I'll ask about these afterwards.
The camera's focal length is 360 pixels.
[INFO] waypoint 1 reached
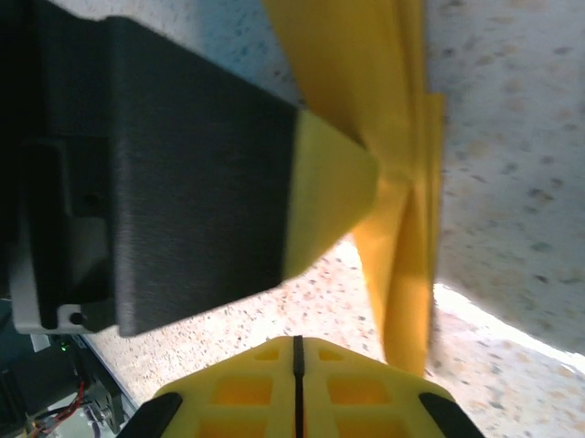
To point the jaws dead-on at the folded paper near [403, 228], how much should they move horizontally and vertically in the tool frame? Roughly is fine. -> right: 3 cm; up: 2 cm
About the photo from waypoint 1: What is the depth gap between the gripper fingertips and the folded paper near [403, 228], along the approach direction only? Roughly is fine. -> 3 cm
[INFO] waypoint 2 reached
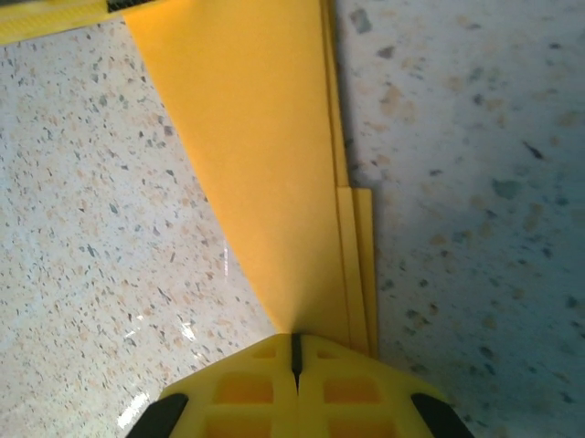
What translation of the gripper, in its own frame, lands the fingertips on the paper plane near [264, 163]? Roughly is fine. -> left: 1 cm; up: 5 cm; forward: 1 cm
